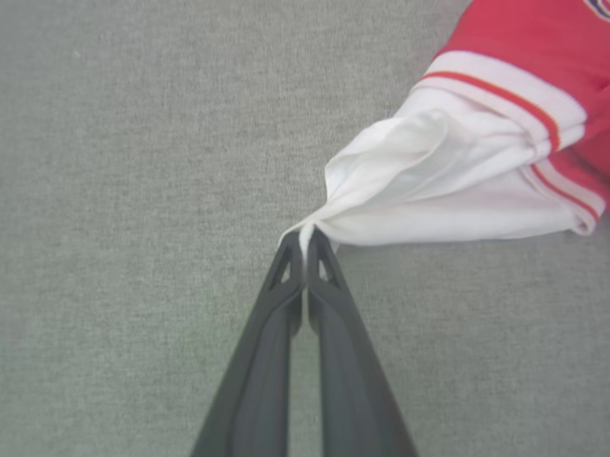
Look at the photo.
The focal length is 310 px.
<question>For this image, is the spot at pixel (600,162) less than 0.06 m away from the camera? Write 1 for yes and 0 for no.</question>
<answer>0</answer>
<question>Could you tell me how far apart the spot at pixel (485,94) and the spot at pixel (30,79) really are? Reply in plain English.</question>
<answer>That's roughly 0.242 m.</answer>
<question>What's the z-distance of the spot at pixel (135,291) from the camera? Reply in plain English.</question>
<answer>0.144 m or so.</answer>
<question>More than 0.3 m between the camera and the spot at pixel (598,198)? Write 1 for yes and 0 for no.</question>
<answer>0</answer>
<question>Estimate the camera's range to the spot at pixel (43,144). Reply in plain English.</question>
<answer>Close to 0.165 m.</answer>
